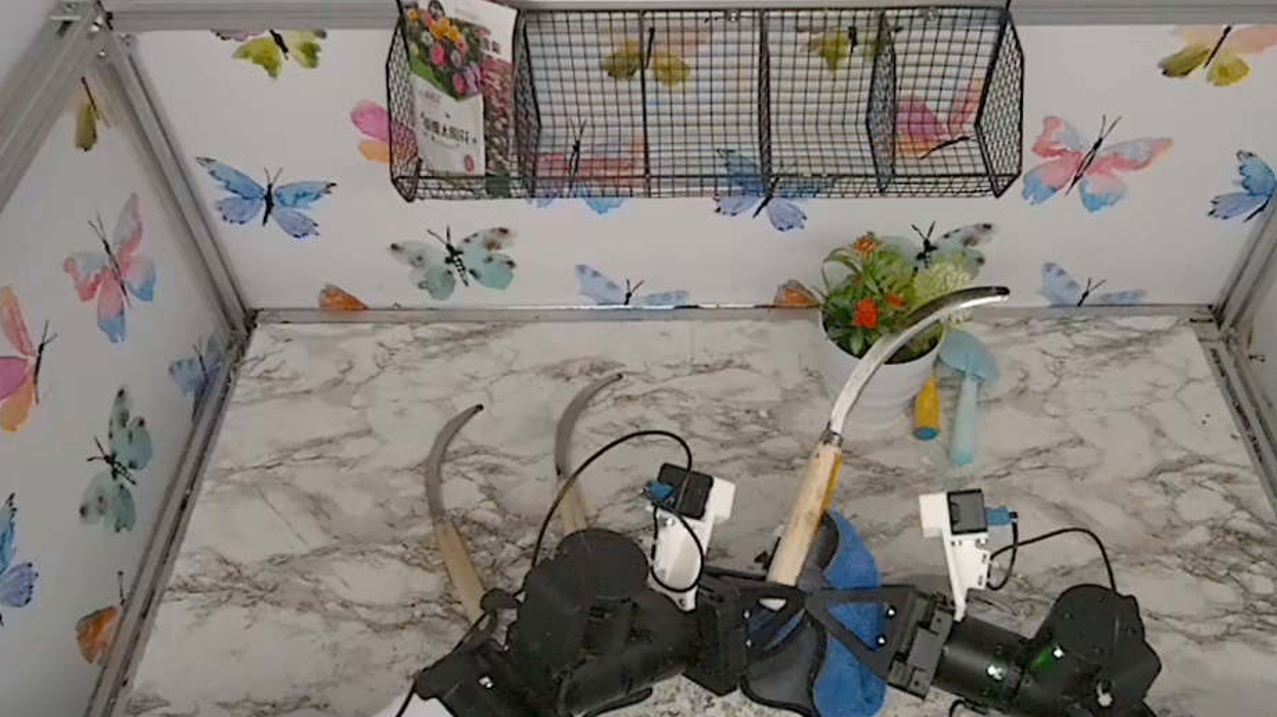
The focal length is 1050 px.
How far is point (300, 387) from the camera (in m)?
1.167
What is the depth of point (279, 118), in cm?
104.9
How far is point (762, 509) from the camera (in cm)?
77.0
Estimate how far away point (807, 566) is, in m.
0.756
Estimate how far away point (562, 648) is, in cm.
60.1
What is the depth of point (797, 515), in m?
0.766
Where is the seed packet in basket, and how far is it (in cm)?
(458, 45), 89.2 cm
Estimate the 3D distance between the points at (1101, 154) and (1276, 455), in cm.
38.9
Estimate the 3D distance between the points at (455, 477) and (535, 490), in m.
0.086
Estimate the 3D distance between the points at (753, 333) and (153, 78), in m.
0.673
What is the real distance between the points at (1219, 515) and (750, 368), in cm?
50.7
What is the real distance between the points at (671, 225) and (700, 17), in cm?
28.3
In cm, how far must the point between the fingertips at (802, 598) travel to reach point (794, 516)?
6.0
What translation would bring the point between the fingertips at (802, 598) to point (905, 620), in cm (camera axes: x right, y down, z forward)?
6.7, 0.9, -3.8
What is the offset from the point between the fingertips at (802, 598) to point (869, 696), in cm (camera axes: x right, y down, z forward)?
4.5, 6.6, -2.3
